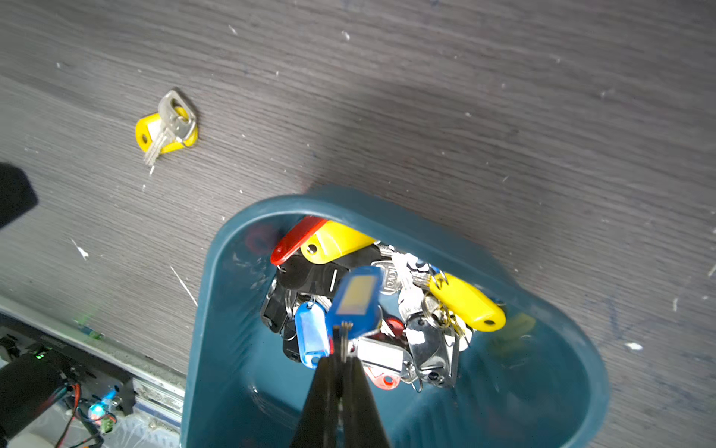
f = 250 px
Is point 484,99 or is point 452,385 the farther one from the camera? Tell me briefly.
Of point 484,99 and point 452,385, the one with the larger depth is point 452,385.
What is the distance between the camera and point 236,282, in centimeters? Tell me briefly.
The z-distance from the camera to point 236,282 is 11.9 centimeters.
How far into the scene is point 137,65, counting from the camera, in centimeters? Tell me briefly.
The estimated depth of point 137,65 from the camera is 15.5 centimeters.
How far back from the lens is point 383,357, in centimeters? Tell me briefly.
Looking through the camera, point 383,357 is about 16.6 centimeters away.
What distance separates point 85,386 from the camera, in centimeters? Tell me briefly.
From where the picture was taken, point 85,386 is about 29.7 centimeters away.
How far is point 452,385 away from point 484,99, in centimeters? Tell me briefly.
The straight-line distance between point 452,385 and point 484,99 is 16.3 centimeters.
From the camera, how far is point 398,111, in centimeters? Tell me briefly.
Looking through the camera, point 398,111 is about 12.9 centimeters away.
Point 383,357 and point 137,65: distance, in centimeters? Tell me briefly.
The Euclidean distance from point 383,357 to point 137,65 measures 23.3 centimeters.
